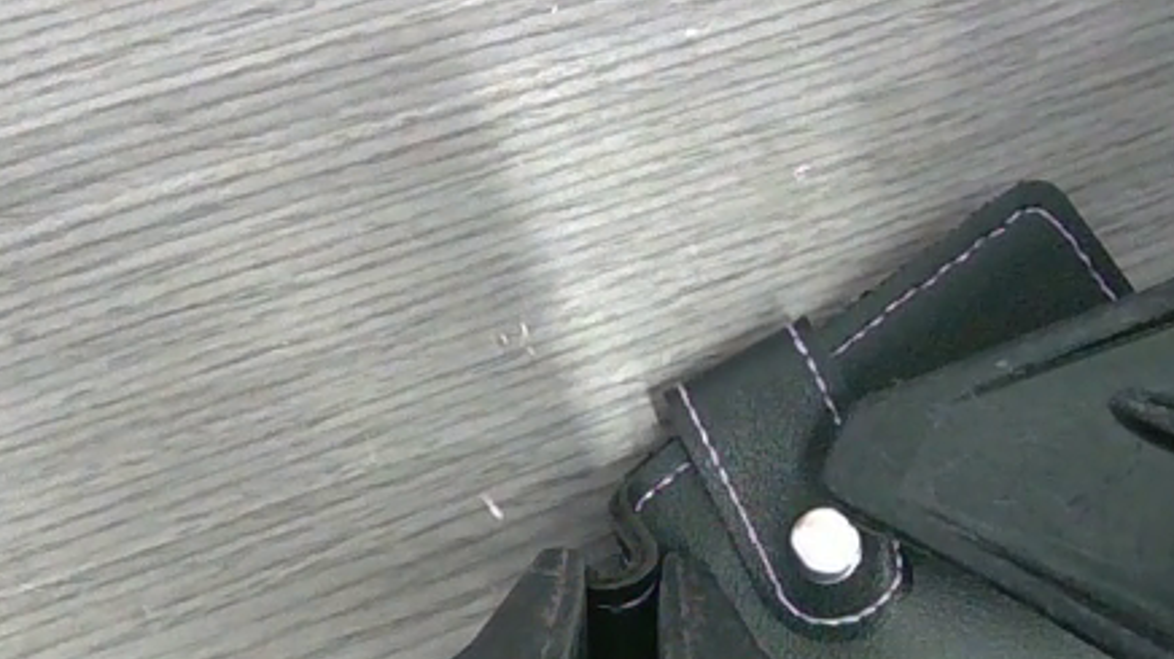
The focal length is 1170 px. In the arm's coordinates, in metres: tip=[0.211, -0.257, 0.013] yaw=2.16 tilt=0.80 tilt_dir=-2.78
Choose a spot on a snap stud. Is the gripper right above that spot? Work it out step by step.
Snap stud: at (822, 541)
Going straight down, the gripper lands at: (612, 587)
Gap right in the picture ≈ 0.025 m
Gap up in the picture ≈ 0.007 m
Picture right, in the arm's axes = (cos(yaw), sin(yaw)) = (cos(2.16), sin(2.16)) = (-0.556, 0.831)
Picture up, in the arm's axes = (-sin(yaw), cos(yaw)) = (-0.831, -0.556)
Move = gap right * picture right + gap up * picture up = 0.025 * (-0.556, 0.831) + 0.007 * (-0.831, -0.556) = (-0.020, 0.017) m
New position = tip + move = (0.211, -0.257) + (-0.020, 0.017) = (0.191, -0.240) m
Distance to move = sqrt((-0.020)^2 + 0.017^2) = 0.026 m
Lined up (within 0.02 m)? 0.026 >= 0.02, so no
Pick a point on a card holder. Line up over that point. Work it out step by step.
Card holder: at (935, 291)
Going straight down, the gripper lands at: (612, 587)
Gap right in the picture ≈ 0.042 m
Gap up in the picture ≈ 0.038 m
Picture right, in the arm's axes = (cos(yaw), sin(yaw)) = (cos(2.16), sin(2.16)) = (-0.556, 0.831)
Picture up, in the arm's axes = (-sin(yaw), cos(yaw)) = (-0.831, -0.556)
Move = gap right * picture right + gap up * picture up = 0.042 * (-0.556, 0.831) + 0.038 * (-0.831, -0.556) = (-0.055, 0.014) m
New position = tip + move = (0.211, -0.257) + (-0.055, 0.014) = (0.156, -0.243) m
Distance to move = sqrt((-0.055)^2 + 0.014^2) = 0.057 m
Lined up already (within 0.02 m)? 0.057 >= 0.02, so no
